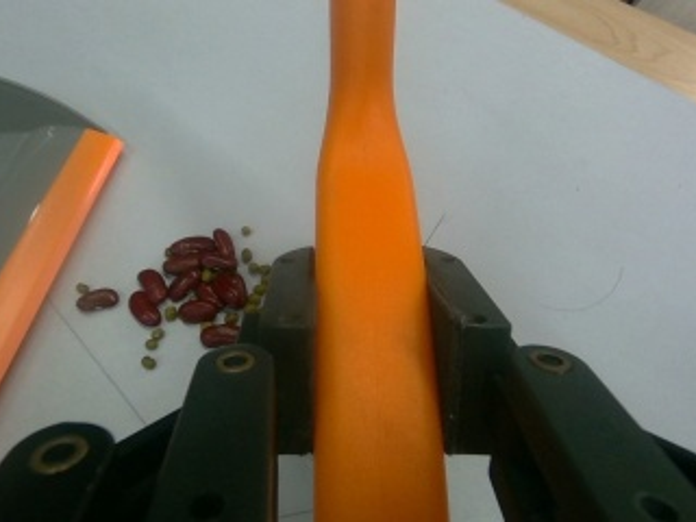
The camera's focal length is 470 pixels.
<question>Between the beans located at (192,294) and the point at (649,162), which is further from where the shot was taken?</question>
<answer>The point at (649,162).</answer>
<question>What depth does the camera see the point at (433,399) at in centimeters?</question>
<answer>8 cm.</answer>
<question>How far does the point at (120,227) lie from the point of view of this shot in centimeters?</question>
<answer>19 cm.</answer>
<question>From the camera's point of view, is the point at (536,357) or the point at (496,122) farther away?</question>
<answer>The point at (496,122).</answer>
<question>How far away does the point at (194,92) sit from the point where this was shot in centimeters?</question>
<answer>24 cm.</answer>
